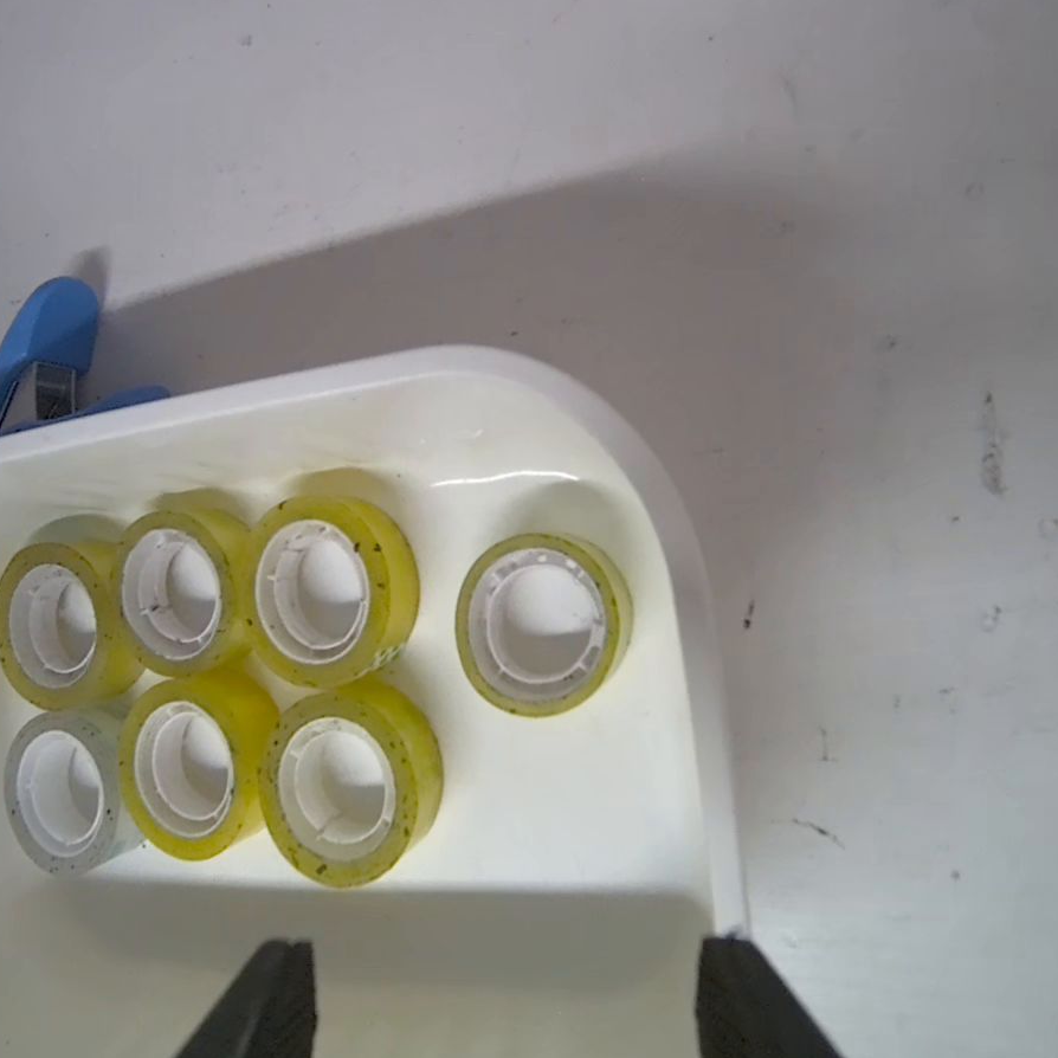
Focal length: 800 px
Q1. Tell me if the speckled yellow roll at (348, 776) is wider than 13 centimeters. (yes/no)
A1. no

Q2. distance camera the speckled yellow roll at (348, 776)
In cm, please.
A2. around 23.3 centimeters

